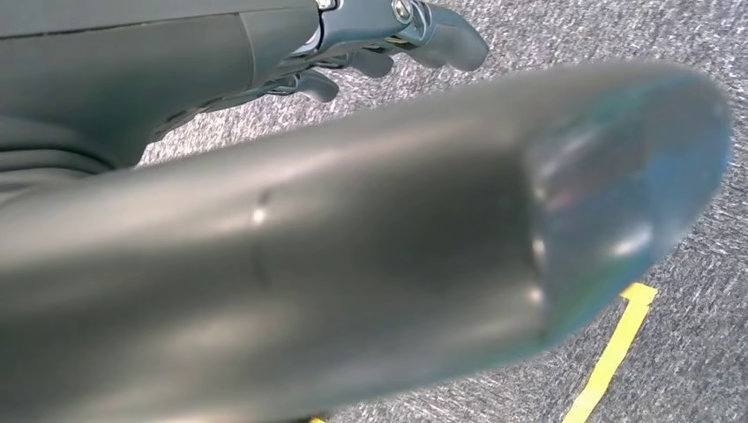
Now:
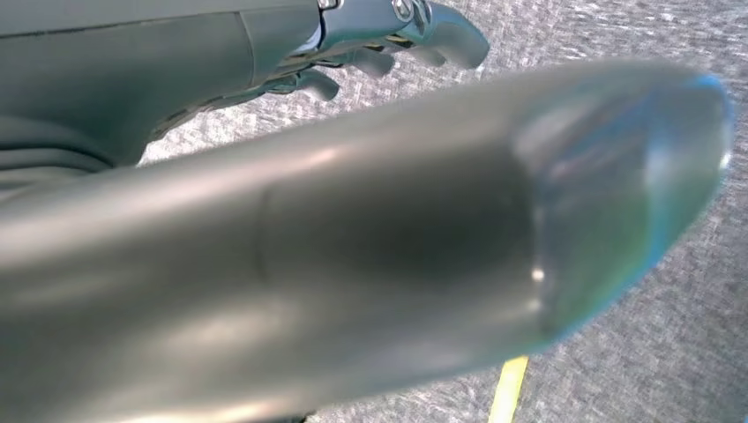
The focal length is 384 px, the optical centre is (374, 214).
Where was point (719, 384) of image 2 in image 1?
[723, 392]
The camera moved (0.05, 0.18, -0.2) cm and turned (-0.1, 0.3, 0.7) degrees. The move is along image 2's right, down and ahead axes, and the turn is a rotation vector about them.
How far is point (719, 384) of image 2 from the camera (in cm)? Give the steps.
Match in image 1: (723, 392)
Lens distortion: small
With the camera's turn undone = (723, 392) rotated by (0.1, -0.3, -0.7) degrees = (721, 386)
Disparity in x = 721 − 719 = 2 px, too small to triangulate
Estimated depth ≈ 49.2 cm
